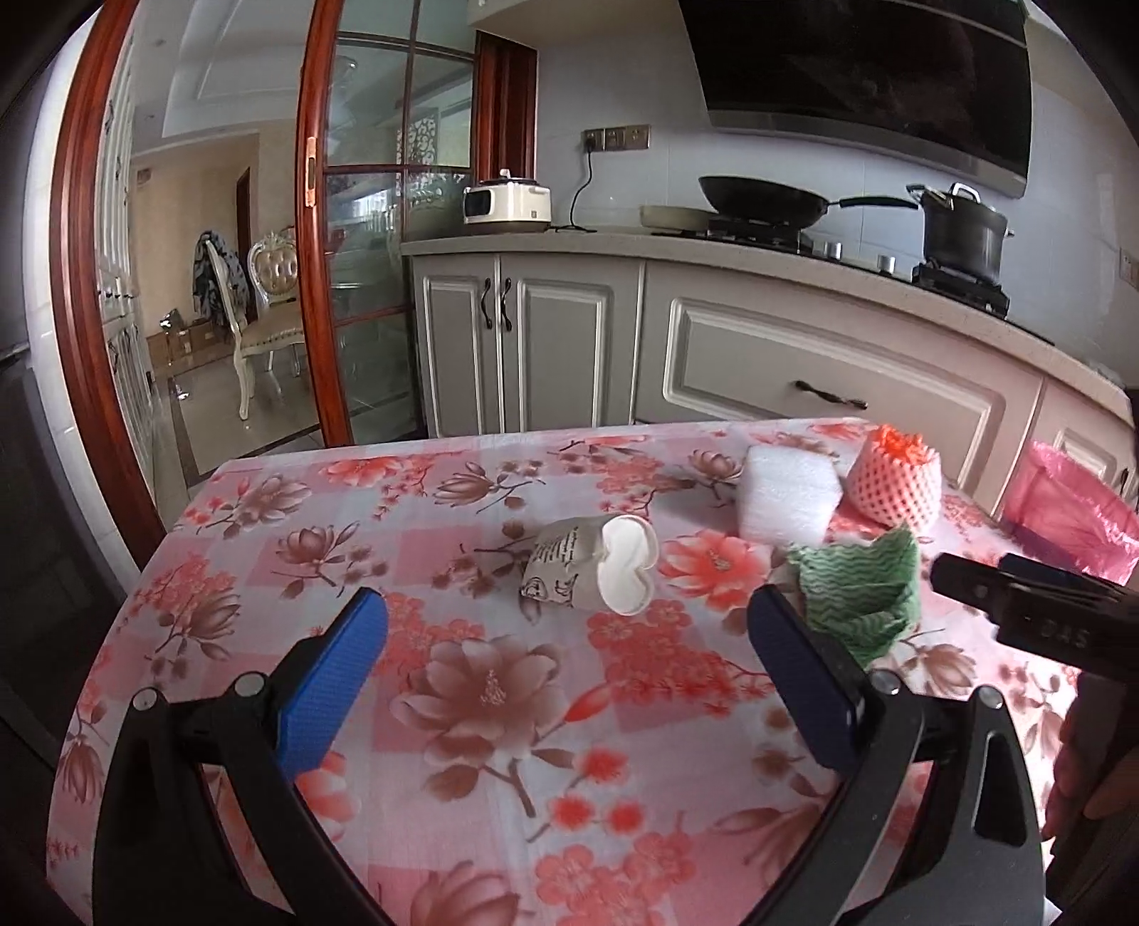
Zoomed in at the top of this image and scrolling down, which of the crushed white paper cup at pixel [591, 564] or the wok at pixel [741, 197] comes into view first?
The wok
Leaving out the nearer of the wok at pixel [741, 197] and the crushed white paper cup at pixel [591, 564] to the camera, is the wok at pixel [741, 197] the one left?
Yes
